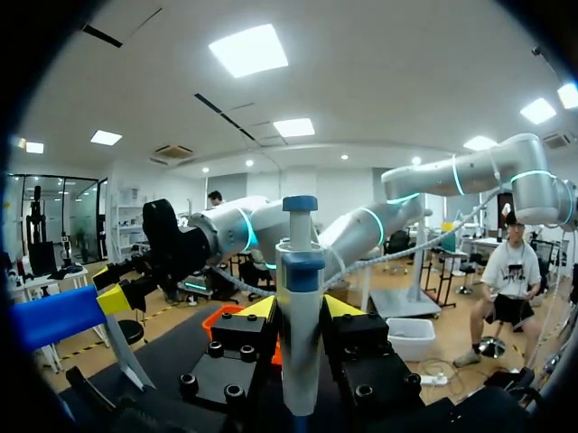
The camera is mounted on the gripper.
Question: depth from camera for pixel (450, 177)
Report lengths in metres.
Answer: Approximately 0.331 metres.

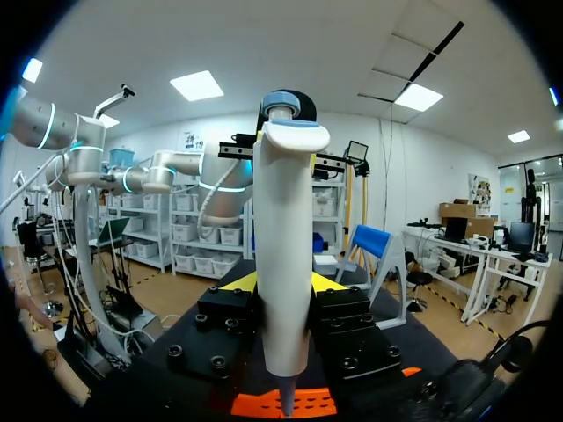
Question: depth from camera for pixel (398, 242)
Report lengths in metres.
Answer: Approximately 0.374 metres.

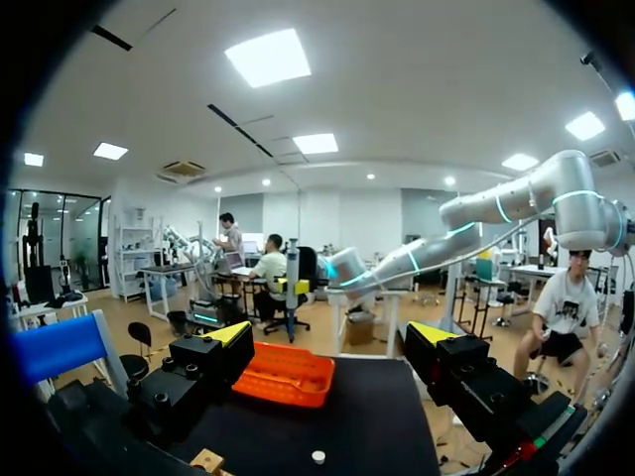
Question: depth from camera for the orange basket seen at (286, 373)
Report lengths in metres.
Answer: Approximately 0.519 metres.

